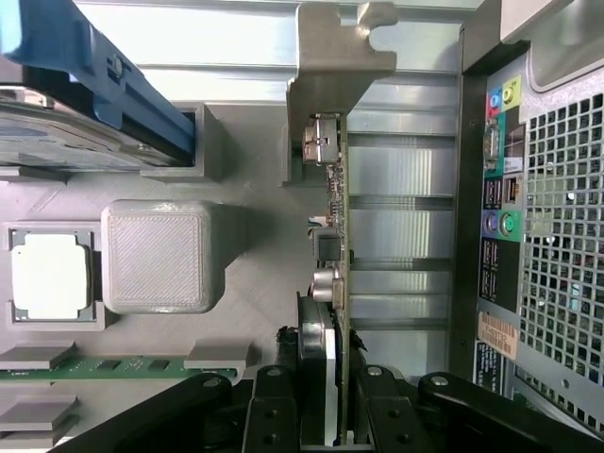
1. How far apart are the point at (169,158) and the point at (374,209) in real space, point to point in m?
Approximately 0.129 m
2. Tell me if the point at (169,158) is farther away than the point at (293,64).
No
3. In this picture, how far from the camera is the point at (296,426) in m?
Approximately 0.079 m
